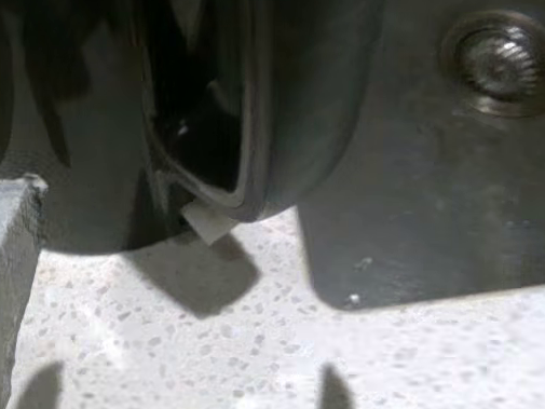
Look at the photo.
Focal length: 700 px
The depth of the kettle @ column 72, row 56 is 7.4in.
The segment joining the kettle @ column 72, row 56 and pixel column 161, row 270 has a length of 4.9in.
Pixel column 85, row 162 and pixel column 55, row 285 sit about 3.1in from each other.
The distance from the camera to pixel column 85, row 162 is 9.1in.
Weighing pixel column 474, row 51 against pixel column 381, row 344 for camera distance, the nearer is pixel column 381, row 344.
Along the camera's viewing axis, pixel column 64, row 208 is 10.2in out.
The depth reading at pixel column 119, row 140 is 8.8in.
